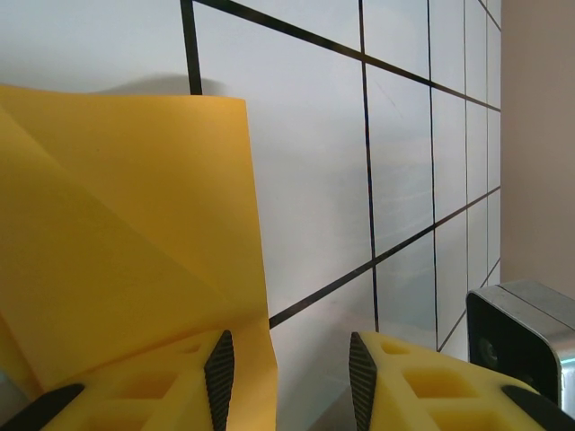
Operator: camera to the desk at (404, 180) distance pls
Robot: about 21.1cm
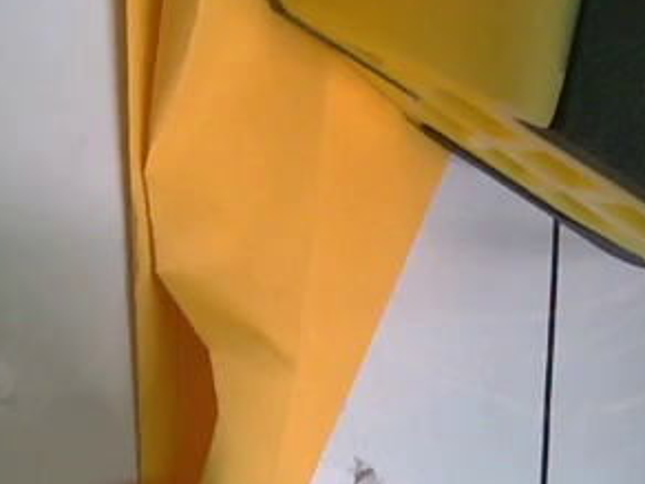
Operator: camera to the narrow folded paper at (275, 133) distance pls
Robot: about 11.0cm
